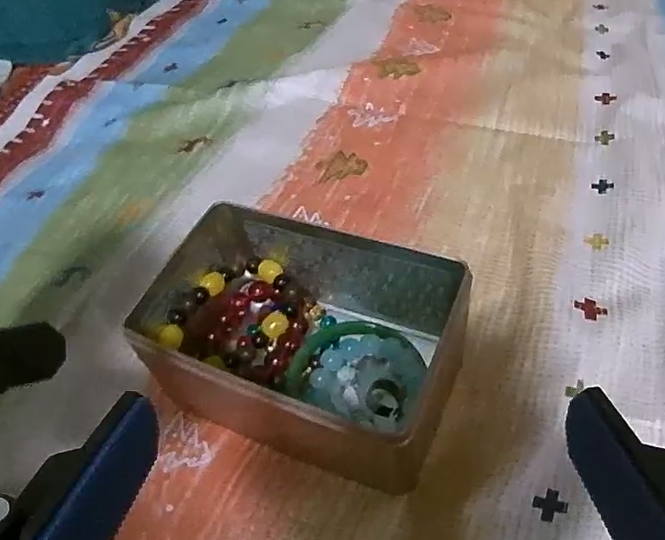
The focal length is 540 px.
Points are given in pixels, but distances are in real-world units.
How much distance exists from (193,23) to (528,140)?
481mm

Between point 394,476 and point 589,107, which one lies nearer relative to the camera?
point 394,476

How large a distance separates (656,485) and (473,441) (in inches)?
6.78

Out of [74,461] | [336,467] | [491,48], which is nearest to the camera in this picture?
[74,461]

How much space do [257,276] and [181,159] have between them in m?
0.178

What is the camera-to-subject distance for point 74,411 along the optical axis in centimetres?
27.6

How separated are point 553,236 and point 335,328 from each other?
0.150 m

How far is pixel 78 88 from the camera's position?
549 mm

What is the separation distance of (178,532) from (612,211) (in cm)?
32.2

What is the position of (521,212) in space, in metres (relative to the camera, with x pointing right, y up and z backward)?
(0.124, 0.038, -0.335)

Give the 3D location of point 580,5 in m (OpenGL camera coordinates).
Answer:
(0.295, 0.320, -0.536)

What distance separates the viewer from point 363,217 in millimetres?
353

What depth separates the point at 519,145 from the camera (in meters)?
0.380

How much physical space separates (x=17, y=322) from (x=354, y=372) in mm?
237

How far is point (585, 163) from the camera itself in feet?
1.170

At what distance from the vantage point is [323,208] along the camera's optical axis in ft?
1.200

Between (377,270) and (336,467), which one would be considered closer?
(336,467)

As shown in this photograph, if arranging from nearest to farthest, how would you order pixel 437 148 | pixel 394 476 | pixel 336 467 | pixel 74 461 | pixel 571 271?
pixel 74 461 → pixel 394 476 → pixel 336 467 → pixel 571 271 → pixel 437 148

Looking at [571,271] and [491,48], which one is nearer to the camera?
[571,271]

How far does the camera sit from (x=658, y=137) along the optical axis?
358 millimetres

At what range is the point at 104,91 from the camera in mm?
536

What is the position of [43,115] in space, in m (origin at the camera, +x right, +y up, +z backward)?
(-0.335, 0.174, -0.532)

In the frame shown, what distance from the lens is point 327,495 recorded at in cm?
23.3
